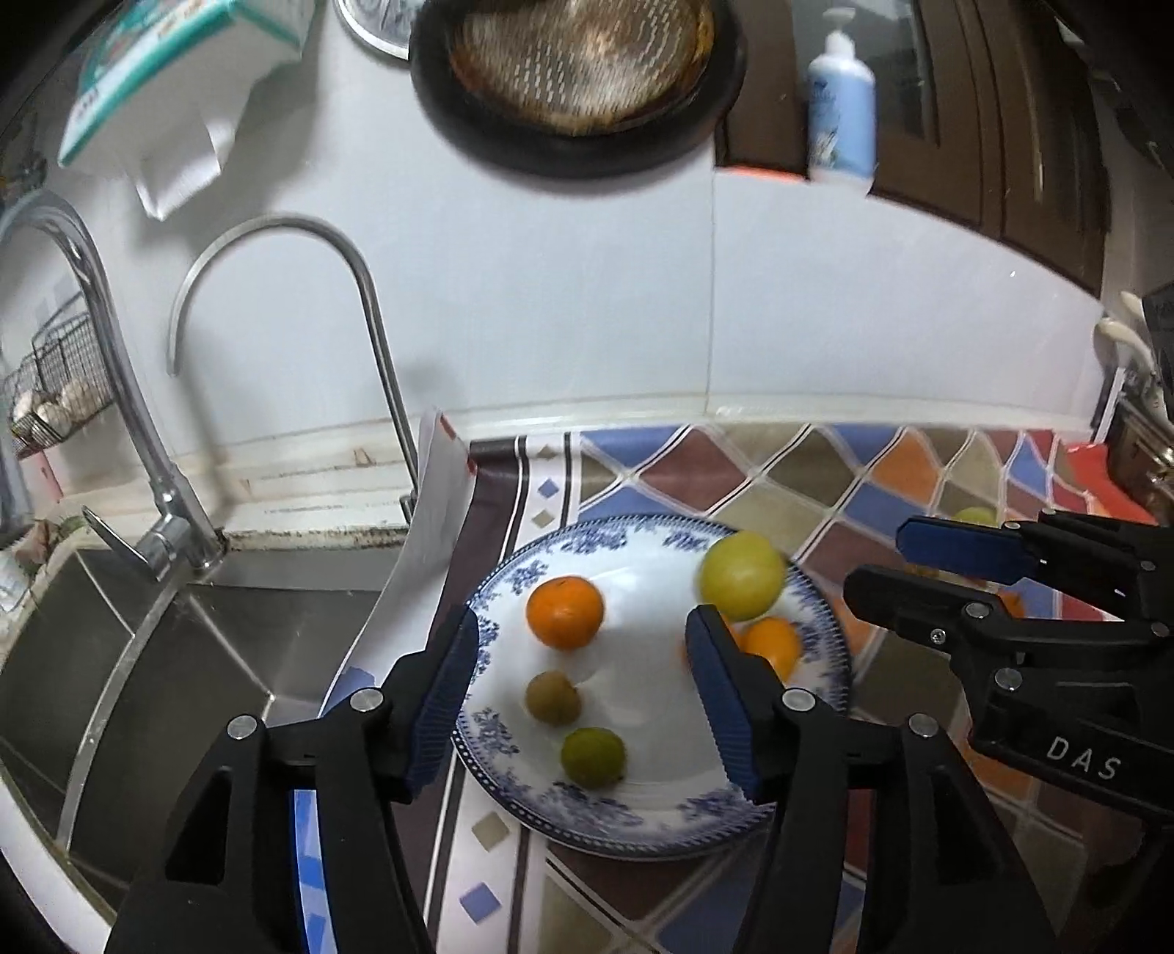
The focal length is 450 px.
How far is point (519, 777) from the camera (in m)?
0.17
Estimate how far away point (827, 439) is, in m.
0.35
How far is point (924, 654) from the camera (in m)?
0.21
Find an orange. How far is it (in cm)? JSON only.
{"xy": [564, 610], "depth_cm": 22.5}
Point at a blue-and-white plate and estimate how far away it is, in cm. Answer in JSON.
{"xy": [674, 806], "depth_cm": 15.8}
